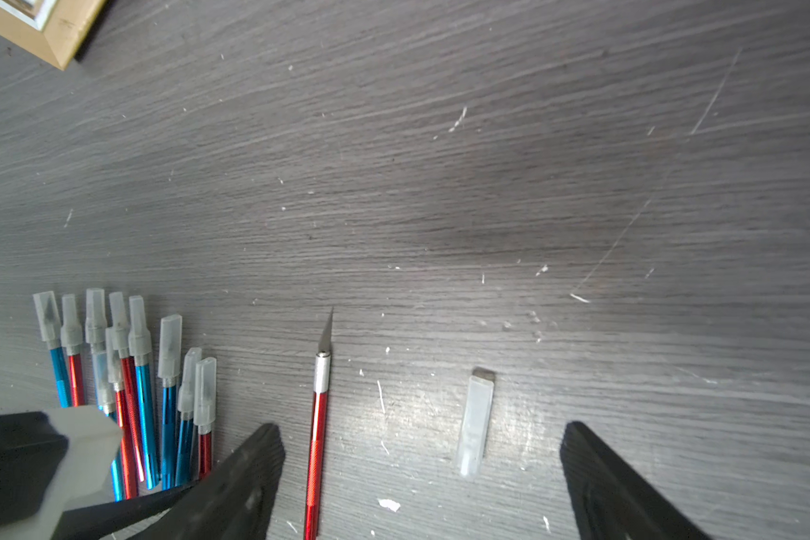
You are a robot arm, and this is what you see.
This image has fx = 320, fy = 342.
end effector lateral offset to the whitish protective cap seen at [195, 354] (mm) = left: 166
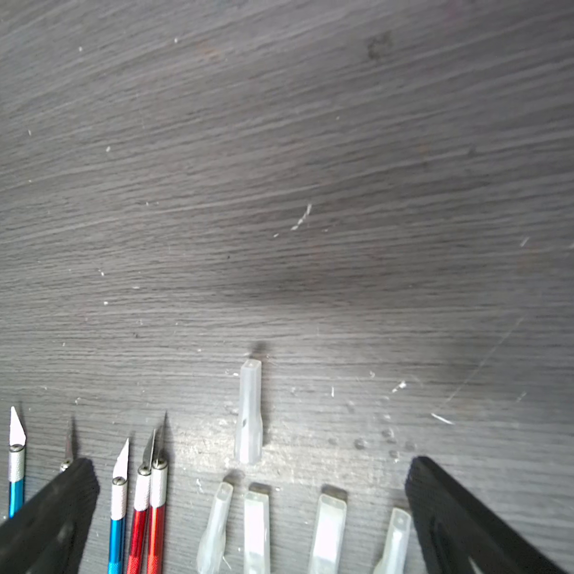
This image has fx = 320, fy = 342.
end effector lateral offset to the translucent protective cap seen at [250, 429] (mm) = left: 5
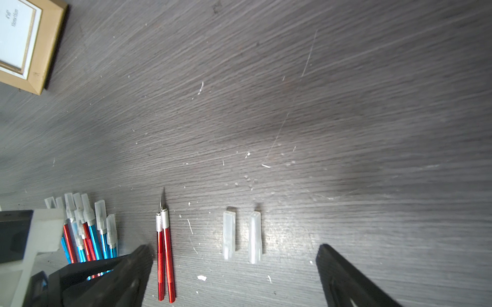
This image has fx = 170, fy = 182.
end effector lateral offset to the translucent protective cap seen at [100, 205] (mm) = left: 215
